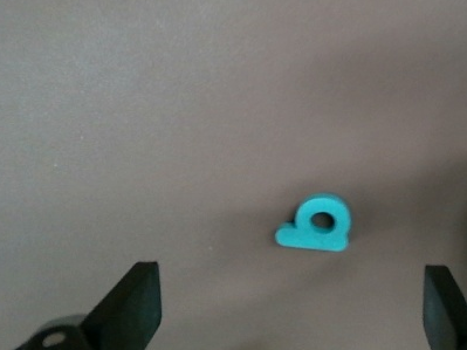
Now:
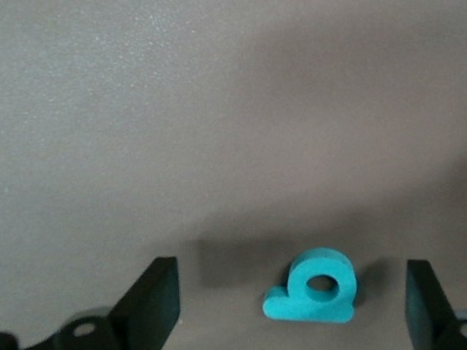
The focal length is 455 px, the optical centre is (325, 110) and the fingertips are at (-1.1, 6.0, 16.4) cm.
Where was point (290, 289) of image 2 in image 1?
[297, 223]
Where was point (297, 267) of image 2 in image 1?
[304, 206]
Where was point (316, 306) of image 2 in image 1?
[317, 237]
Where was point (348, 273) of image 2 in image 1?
[344, 211]
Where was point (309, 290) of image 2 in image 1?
[312, 223]
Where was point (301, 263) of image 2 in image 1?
[307, 203]
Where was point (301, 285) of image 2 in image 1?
[306, 219]
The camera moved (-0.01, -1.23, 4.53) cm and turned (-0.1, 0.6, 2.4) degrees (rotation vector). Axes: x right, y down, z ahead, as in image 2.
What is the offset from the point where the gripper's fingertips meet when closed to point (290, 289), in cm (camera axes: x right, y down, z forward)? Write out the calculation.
Same point in image 1: (297, 223)
Lens distortion: small
Without the rotation = (297, 223) rotated by (0.1, -0.6, -2.4) degrees = (297, 223)
Disparity in y = 223 - 289 = -66 px
Pixels from centre = 223 - 110 = 113 px
Depth = (focal length * move down - pixels from centre * move ahead) / disparity = (455 * (-1.23) - 113 * 4.53) / (-66) = (-559.65 - 511.89) / (-66) = -1071.54 / (-66) = 16.2 cm
Right of the camera = (x - centre x) * depth / focal length = (290 - 325) * 16.2 / 455 = -1.2 cm
Down from the camera = (y - centre y) * depth / focal length = (289 - 110) * 16.2 / 455 = 6.4 cm
Offset = (right, down, depth) - fingertips = (-1.2, 6.4, 16.2) - (-1.1, 6.0, 16.4) = (-0.1, 0.4, -0.2) cm
Between the fingers? yes
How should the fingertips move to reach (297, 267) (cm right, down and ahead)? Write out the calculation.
Same point in image 1: (304, 206)
Lens distortion: small
Without the rotation = (304, 206) rotated by (0.1, -0.6, -2.4) degrees = (303, 206)
Disparity in y = 206 - 267 = -61 px
Pixels from centre = 206 - 110 = 96 px
Depth = (focal length * move down - pixels from centre * move ahead) / disparity = (455 * (-1.23) - 96 * 4.53) / (-61) = (-559.65 - 434.88) / (-61) = -994.53 / (-61) = 16.3 cm
Right of the camera = (x - centre x) * depth / focal length = (297 - 325) * 16.3 / 455 = -1.0 cm
Down from the camera = (y - centre y) * depth / focal length = (267 - 110) * 16.3 / 455 = 5.6 cm
Offset = (right, down, depth) - fingertips = (-1.0, 5.6, 16.3) - (-1.1, 6.0, 16.4) = (0.1, -0.4, -0.1) cm
Between the fingers? yes
